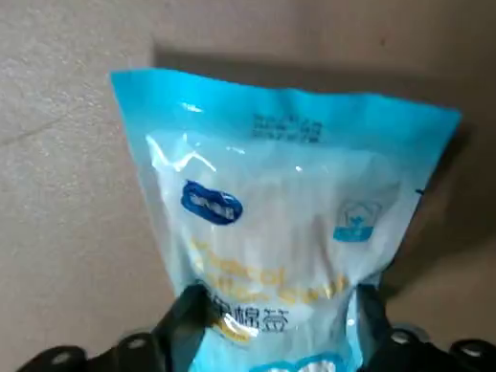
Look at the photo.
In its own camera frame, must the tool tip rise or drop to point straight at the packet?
Nudge it up.

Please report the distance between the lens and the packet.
I'd estimate 10.8 cm.

